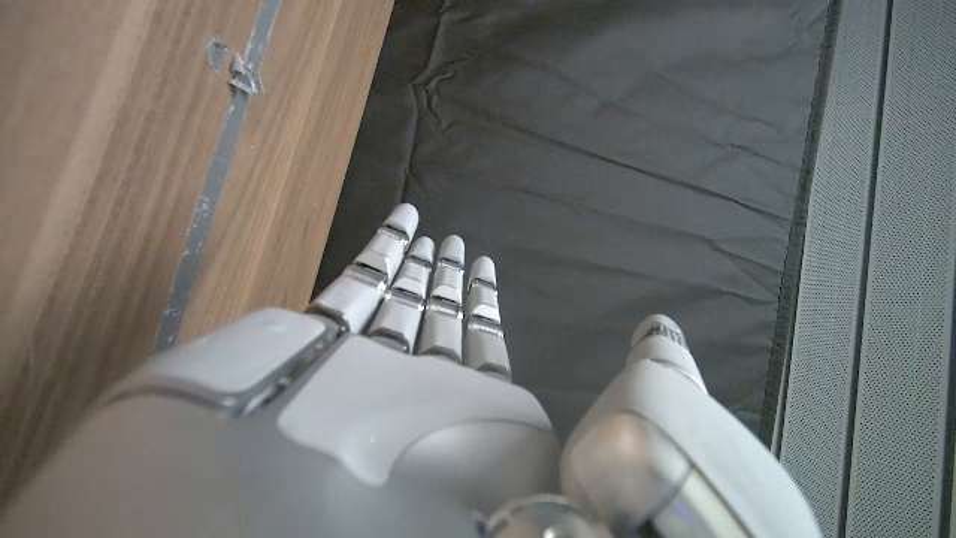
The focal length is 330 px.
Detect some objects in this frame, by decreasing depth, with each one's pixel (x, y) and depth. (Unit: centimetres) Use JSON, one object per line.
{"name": "gray perforated metal panel", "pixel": [813, 441], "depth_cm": 109.6}
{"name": "black fabric sheet", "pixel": [617, 165], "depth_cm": 59.2}
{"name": "brown wooden panel", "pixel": [268, 235], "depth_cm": 30.6}

